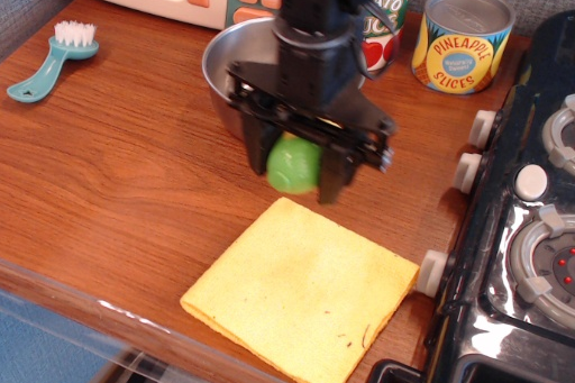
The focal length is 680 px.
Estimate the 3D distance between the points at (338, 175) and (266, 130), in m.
0.05
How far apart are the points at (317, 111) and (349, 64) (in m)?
0.03
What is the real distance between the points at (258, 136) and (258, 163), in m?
0.02
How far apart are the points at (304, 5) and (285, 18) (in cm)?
1.5
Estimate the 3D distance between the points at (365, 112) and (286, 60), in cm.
5.0
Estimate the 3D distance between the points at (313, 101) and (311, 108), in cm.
0.5
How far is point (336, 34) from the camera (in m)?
0.33
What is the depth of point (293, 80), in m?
0.36
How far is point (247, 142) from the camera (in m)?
0.41
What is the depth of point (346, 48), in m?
0.35
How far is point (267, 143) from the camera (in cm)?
40.8
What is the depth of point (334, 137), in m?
0.37
